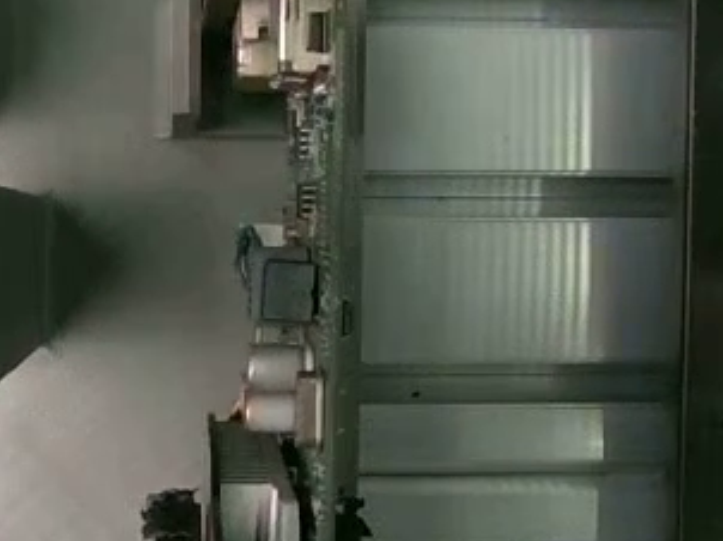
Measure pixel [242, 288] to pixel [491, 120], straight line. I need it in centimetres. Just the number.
6.3
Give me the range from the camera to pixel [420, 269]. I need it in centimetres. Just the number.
20.4
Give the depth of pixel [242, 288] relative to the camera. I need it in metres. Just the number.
0.192
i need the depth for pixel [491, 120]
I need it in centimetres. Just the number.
20.4
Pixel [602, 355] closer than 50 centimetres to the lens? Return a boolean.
True
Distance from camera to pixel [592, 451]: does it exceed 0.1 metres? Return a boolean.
True
